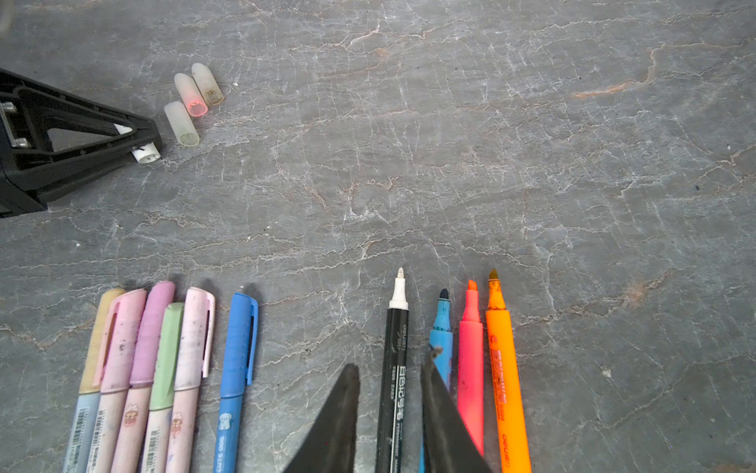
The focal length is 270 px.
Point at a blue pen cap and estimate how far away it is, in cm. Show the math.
Position in the image: (242, 316)
Opposite edges: (225, 344), (254, 348)
Size in the image = sqrt((254 - 225)^2 + (348 - 344)^2) = 29 px
Physical size: about 1.8 cm
Distance = focal length * physical size / size in the image = 270 * 1.8 / 29 = 16.8 cm
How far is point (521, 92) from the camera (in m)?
0.26
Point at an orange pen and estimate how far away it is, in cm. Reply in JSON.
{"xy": [508, 398], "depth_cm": 15.7}
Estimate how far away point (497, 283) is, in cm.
18.4
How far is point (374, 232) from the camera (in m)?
0.21
